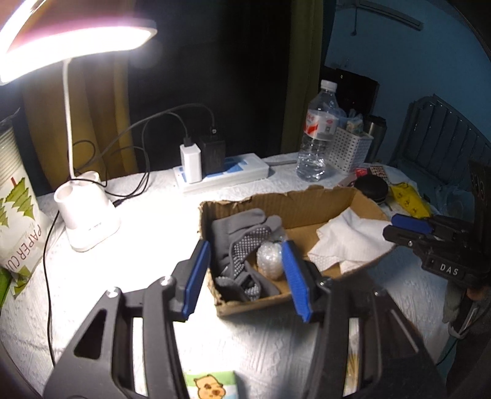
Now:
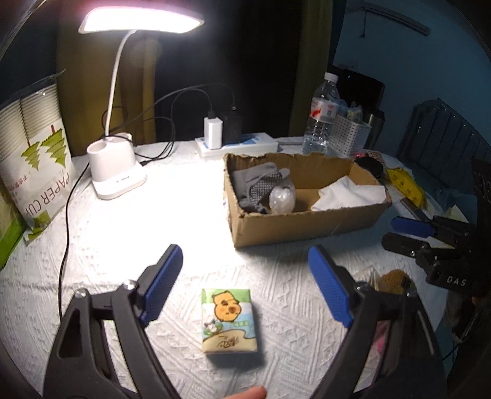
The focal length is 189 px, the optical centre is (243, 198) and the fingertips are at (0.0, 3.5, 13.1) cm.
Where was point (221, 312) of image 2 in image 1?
[205, 395]
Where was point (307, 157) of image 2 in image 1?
[303, 193]
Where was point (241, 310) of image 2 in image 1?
[225, 392]
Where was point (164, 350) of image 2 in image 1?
out of view
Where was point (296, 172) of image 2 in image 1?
[290, 212]
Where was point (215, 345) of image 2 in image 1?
out of view
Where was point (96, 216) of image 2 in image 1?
[73, 272]
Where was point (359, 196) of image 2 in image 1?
[363, 236]
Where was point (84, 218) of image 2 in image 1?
[61, 274]
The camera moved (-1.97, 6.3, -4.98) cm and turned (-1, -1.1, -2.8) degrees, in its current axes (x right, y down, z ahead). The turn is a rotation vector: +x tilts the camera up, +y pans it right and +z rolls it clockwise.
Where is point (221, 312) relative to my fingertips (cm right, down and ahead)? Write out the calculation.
Same point in image 1: (205, 395)
Lens distortion: too large to triangulate
Estimated depth ≈ 14.2 cm
Right of the camera ≈ -2.0 cm
Down from the camera ≈ 10.0 cm
From the fingertips = (right, down, depth) − fingertips = (-2.0, 10.0, 14.2) − (0.0, 3.5, 13.1) = (-2.0, 6.5, 1.1) cm
Would the fingertips close on that exact spot? no
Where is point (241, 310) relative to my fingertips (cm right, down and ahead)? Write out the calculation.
Same point in image 1: (225, 392)
Lens distortion: too large to triangulate
Estimated depth ≈ 14.6 cm
Right of the camera ≈ -0.3 cm
Down from the camera ≈ 10.0 cm
From the fingertips = (right, down, depth) − fingertips = (-0.3, 10.0, 14.6) − (0.0, 3.5, 13.1) = (-0.3, 6.5, 1.5) cm
Would the fingertips close on that exact spot? no
